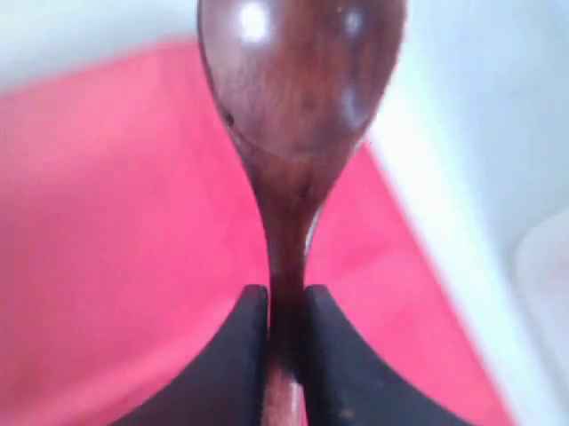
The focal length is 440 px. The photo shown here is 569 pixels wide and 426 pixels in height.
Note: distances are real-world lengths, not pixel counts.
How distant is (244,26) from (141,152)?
25.3cm

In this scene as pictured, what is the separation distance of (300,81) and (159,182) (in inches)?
9.74

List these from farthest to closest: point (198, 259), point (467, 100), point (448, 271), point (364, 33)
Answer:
point (467, 100) > point (448, 271) > point (198, 259) > point (364, 33)

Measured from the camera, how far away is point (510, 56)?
1.356ft

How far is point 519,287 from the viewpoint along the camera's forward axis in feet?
1.12

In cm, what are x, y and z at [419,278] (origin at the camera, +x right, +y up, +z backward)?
(10.2, -6.2, -32.9)

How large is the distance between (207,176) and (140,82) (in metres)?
0.09

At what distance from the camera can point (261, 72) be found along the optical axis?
9.2 centimetres

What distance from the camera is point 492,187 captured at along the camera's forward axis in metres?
0.37

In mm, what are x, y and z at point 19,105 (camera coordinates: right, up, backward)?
(-191, 65, -321)

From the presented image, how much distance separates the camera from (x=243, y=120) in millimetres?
94

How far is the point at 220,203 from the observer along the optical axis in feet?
1.06

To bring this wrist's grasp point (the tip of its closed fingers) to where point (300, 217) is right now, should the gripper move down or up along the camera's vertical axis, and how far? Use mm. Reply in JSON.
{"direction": "up", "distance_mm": 29}

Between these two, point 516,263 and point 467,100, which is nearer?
point 516,263

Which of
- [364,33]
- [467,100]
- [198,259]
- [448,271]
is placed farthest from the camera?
[467,100]

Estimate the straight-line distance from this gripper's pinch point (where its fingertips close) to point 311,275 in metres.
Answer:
0.20

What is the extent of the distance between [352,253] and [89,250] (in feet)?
0.61

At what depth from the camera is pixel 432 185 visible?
1.189 ft

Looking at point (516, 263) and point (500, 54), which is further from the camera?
point (500, 54)

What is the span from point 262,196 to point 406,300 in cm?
25.5

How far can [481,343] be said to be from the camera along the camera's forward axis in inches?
13.02

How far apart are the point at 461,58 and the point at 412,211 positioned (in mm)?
160

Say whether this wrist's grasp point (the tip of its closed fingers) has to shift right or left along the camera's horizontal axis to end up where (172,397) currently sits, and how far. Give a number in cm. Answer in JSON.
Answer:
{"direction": "left", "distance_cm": 1.9}

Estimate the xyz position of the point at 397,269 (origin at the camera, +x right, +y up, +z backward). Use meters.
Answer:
(0.086, -0.056, -0.329)

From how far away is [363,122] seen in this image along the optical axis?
0.309ft

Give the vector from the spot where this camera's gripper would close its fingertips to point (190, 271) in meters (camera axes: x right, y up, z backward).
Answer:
(-0.065, -0.019, -0.185)
